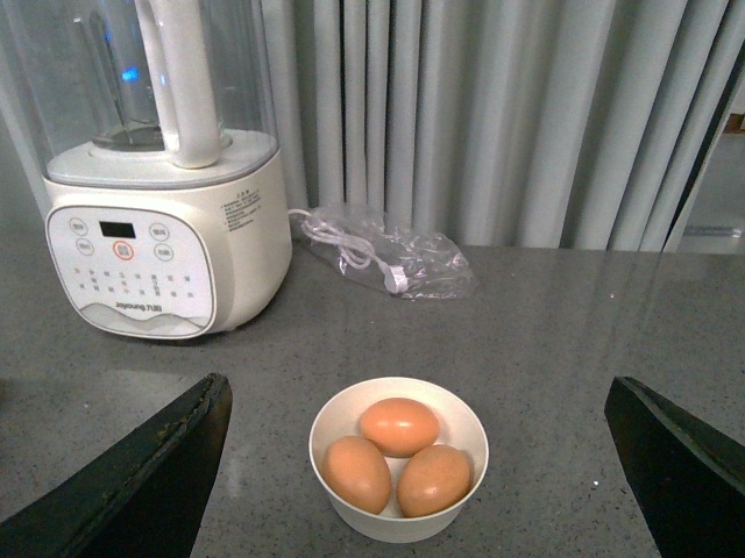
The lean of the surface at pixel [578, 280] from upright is 90°.
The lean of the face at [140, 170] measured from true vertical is 82°.
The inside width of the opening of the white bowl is 110 mm.
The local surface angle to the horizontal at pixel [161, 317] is 89°.
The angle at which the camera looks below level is 30°.
